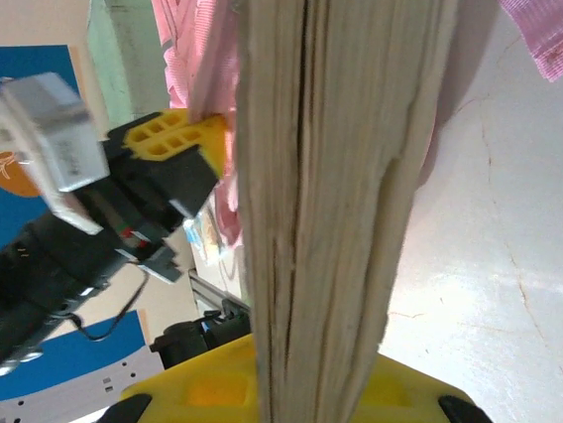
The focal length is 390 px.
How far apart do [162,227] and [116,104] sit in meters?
0.51

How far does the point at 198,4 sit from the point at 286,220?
0.37m

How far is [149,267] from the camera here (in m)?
0.23

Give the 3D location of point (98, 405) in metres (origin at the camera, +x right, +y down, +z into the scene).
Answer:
(-0.215, 0.228, 0.459)

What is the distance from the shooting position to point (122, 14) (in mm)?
572

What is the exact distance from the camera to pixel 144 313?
2.726 feet

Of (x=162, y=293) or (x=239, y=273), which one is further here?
(x=162, y=293)

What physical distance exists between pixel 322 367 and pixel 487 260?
8.11 inches

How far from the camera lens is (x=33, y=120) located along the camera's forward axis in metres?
0.16

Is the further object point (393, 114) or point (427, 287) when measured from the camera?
point (427, 287)

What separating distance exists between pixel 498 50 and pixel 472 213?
0.09 meters

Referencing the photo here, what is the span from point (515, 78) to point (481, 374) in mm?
184

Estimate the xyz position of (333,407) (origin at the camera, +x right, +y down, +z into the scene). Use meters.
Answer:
(0.008, 0.029, 0.058)

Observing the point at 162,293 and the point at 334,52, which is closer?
the point at 334,52

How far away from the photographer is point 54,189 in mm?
196

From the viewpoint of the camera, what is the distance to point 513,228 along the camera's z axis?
0.21 metres

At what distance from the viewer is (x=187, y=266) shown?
2.851 ft

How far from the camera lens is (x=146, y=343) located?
83.2cm

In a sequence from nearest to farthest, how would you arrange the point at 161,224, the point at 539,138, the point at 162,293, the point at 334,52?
the point at 334,52 → the point at 539,138 → the point at 161,224 → the point at 162,293

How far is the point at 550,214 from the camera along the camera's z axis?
190 millimetres

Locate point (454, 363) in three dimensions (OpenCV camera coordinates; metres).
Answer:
(0.122, 0.107, 0.269)

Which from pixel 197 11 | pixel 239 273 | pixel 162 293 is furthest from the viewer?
pixel 162 293

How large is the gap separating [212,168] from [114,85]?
1.624 feet
